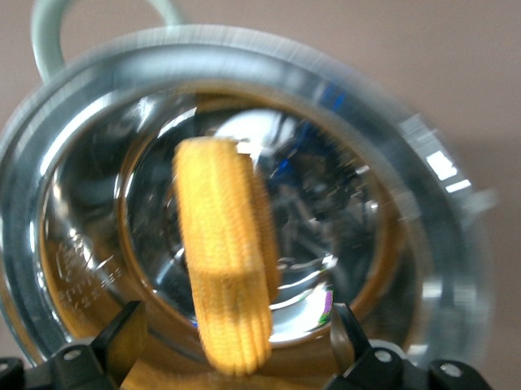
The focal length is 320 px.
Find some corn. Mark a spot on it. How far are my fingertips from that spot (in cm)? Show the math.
Where the fingertips would meet: at (241, 310), depth ~ 16.4 cm
Corn: at (223, 259), depth ~ 16.3 cm
Forward = object depth - fingertip depth = 16.3 - 16.4 = -0.1 cm
Right of the fingertips ~ -0.9 cm
Down from the fingertips ~ -2.7 cm
Distance = sqrt(forward**2 + right**2 + down**2) = sqrt((-0.1)**2 + (-0.9)**2 + (-2.7)**2) = 2.8 cm
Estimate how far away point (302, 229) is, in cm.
23.8
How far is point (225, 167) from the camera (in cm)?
16.1
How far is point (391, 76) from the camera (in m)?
0.23
